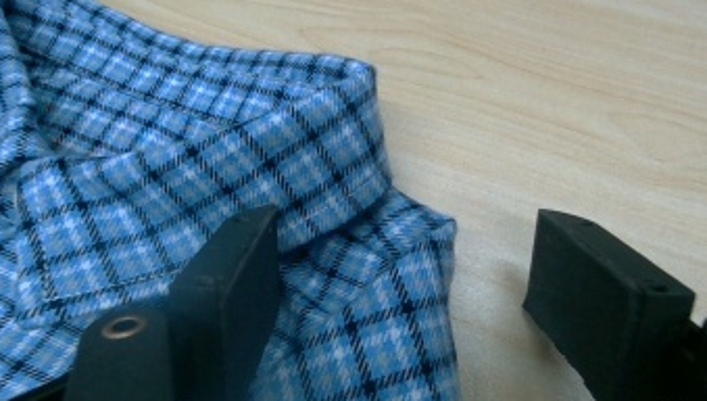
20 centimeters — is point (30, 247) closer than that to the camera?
yep
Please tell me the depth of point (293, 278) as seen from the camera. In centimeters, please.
10.3
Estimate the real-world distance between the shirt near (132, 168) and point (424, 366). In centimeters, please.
7.2
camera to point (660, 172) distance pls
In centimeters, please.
12.2
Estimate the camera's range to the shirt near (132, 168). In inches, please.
3.8
